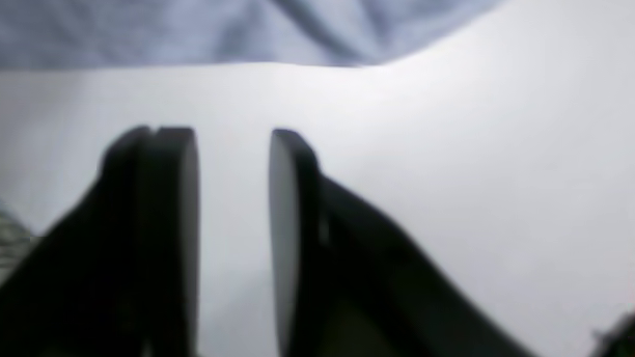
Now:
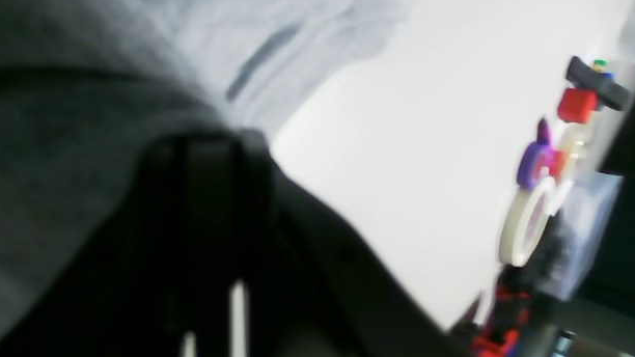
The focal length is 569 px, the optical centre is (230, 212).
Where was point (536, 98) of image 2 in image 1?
out of view
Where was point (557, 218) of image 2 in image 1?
out of view
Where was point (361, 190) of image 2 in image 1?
[600, 44]
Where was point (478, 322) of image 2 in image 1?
out of view
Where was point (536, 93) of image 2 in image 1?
out of view
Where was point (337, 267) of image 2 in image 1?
on the gripper
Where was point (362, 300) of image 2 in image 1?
on the gripper
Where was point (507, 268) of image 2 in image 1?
out of view
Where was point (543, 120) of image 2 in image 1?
out of view
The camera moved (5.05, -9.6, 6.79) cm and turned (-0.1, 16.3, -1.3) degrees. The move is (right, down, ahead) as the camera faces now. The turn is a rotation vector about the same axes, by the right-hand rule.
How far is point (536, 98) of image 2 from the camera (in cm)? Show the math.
Same point in image 1: out of view, so can't triangulate
Depth ≈ 61.1 cm
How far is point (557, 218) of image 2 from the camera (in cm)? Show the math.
Same point in image 1: out of view, so can't triangulate
Depth ≈ 79.6 cm
